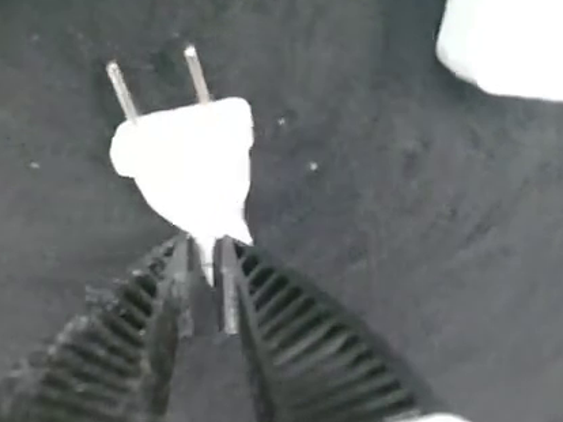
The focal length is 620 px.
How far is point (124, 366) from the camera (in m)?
0.09
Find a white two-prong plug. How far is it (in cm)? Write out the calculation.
Pixel: (185, 154)
Edges: (140, 188), (244, 100)
Size in the image = sqrt((244 - 140)^2 + (188 - 100)^2) = 136 px
Real size: about 2.5 cm
Distance from the camera = focal length * real size / size in the image = 620 * 2.5 / 136 = 11.4 cm
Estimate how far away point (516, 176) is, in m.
0.13
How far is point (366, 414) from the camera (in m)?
0.09
